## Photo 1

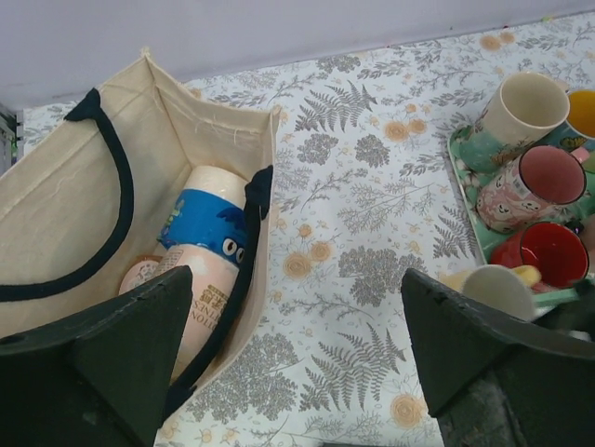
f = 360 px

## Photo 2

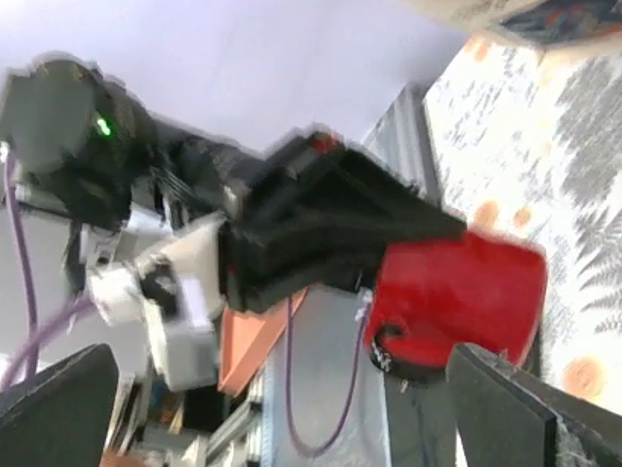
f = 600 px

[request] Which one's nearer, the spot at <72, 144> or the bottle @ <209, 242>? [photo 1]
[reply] the spot at <72, 144>
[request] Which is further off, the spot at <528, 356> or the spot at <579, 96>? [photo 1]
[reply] the spot at <579, 96>
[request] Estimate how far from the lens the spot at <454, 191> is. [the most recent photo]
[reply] 27.1 in
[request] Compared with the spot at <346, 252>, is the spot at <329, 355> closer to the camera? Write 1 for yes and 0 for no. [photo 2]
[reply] 0
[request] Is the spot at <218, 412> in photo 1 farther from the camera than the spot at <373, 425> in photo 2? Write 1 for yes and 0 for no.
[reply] 0
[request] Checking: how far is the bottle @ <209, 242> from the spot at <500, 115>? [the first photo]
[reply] 16.1 in
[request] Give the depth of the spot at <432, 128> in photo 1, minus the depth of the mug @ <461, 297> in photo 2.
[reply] 11.9 in
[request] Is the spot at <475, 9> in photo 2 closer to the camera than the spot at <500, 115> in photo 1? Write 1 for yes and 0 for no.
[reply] 1
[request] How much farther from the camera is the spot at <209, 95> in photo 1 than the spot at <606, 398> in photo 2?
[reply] 7.8 in
